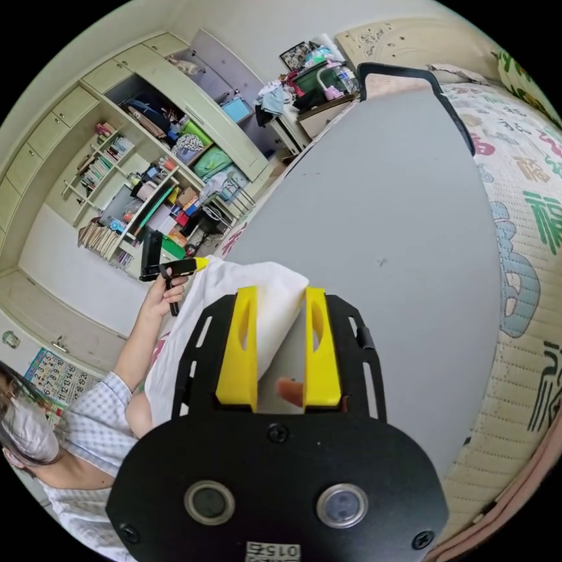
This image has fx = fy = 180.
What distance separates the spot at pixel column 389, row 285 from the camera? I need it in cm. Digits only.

17

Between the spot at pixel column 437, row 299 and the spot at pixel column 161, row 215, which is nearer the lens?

spot at pixel column 437, row 299

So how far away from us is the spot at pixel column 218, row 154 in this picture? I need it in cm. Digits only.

184

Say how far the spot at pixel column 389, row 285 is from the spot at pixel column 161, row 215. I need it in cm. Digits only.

242

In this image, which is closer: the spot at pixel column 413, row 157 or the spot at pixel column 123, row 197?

spot at pixel column 413, row 157

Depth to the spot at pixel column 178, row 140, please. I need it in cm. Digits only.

154

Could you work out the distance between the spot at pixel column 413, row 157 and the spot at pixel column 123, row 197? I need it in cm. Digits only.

263

